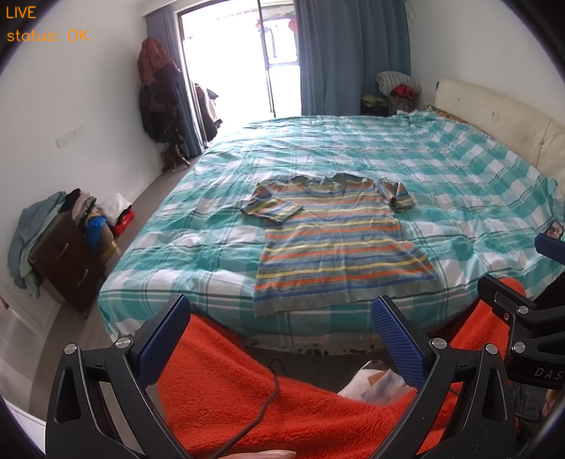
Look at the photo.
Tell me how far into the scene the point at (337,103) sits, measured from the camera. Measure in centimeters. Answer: 215.6
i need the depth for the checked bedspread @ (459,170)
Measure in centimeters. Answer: 77.7
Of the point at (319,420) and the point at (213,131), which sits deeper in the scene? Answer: point at (213,131)
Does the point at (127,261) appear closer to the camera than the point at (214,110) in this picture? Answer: Yep
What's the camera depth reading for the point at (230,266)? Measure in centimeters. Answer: 48.8
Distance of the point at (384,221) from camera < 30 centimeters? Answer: Nope
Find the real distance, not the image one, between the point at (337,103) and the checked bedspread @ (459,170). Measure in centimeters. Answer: 184.8
